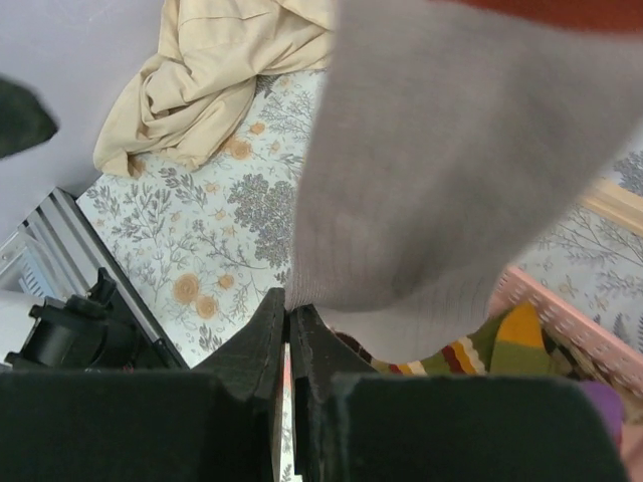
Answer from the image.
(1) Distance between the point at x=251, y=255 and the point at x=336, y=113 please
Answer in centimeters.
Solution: 41.7 cm
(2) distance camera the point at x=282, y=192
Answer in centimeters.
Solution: 55.6 cm
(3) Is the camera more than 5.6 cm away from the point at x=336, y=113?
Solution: yes
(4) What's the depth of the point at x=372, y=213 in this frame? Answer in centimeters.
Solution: 13.6 cm
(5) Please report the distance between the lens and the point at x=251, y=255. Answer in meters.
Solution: 0.536 m
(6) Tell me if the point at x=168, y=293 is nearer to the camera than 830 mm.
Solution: yes
